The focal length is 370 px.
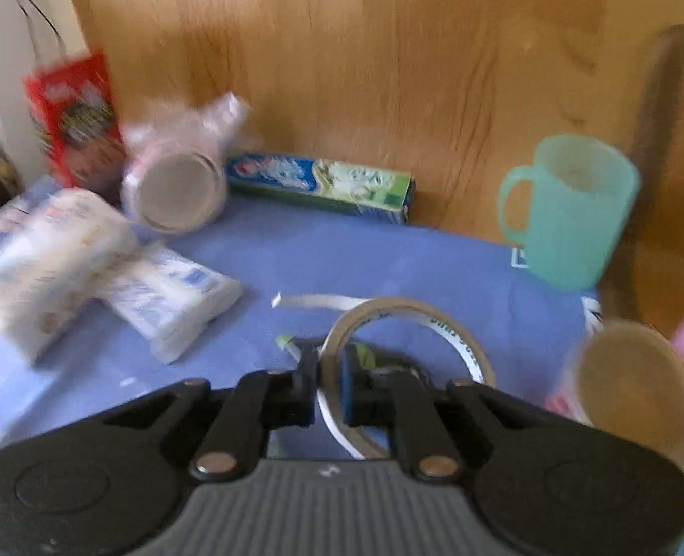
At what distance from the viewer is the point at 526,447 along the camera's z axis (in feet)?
0.191

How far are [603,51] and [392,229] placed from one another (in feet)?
0.852

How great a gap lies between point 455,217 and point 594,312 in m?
0.171

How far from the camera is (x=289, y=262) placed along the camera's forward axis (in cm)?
30.5

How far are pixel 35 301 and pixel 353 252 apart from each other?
26.8 centimetres

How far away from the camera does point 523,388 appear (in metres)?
0.207

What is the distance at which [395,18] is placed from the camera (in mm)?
285

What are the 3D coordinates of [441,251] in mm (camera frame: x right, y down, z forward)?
(83, -22, 306)

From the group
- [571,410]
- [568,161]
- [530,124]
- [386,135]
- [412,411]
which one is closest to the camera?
[412,411]

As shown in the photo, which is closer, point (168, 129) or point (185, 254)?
point (185, 254)

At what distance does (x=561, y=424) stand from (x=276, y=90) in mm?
428

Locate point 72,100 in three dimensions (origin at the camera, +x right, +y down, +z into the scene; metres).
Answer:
(-0.291, -0.189, 0.293)

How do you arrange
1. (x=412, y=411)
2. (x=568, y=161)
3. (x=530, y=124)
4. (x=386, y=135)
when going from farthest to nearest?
(x=386, y=135) > (x=530, y=124) > (x=568, y=161) > (x=412, y=411)

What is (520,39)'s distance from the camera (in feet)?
0.818

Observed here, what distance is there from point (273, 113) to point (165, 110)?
0.603 ft

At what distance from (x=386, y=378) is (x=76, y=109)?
420 mm

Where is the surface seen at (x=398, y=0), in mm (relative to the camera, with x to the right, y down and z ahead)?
(54, -251, 270)

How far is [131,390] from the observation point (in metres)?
0.218

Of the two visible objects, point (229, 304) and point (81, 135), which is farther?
point (81, 135)

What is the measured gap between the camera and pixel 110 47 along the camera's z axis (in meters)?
0.412

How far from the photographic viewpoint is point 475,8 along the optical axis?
0.247 m

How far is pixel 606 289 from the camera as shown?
0.852ft

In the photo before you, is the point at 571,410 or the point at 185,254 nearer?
the point at 571,410
